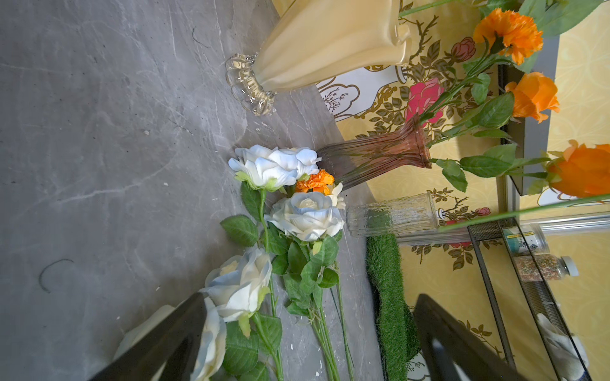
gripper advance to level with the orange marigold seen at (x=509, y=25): 9.6 inches
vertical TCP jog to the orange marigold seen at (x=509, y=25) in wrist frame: 5.2 inches up
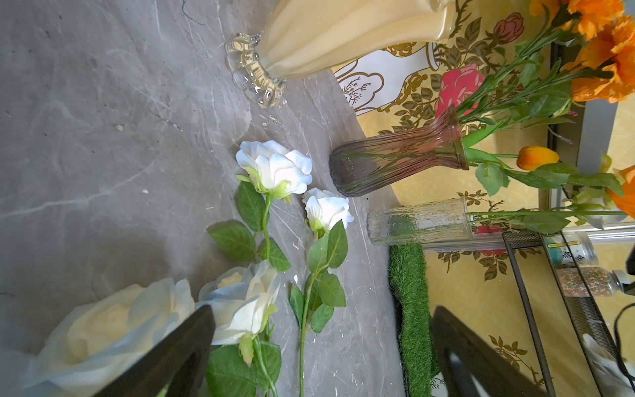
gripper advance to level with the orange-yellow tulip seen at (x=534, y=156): 9.4 inches
